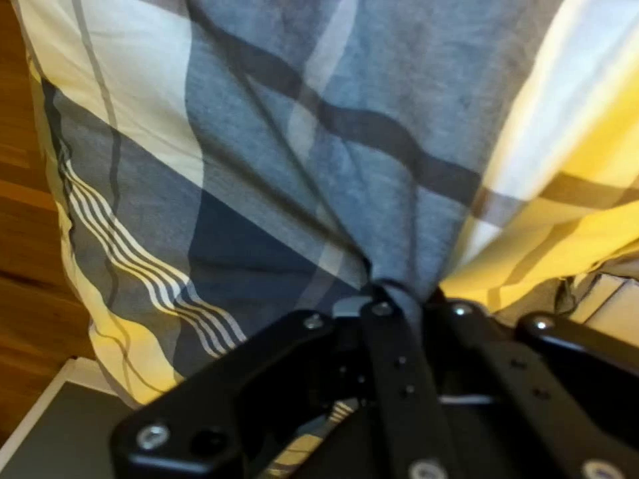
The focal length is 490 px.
How far is the point at (x=8, y=351) from where the picture was taken?
Answer:
It's 1.95 m away.
The point at (x=10, y=84) closer than the point at (x=31, y=300)?
Answer:
Yes.
How far from the camera would you say the point at (x=94, y=368) is?
Answer:
Roughly 1.87 m from the viewpoint.
depth from camera for the point at (x=22, y=310)
Answer:
1.77 m or so.
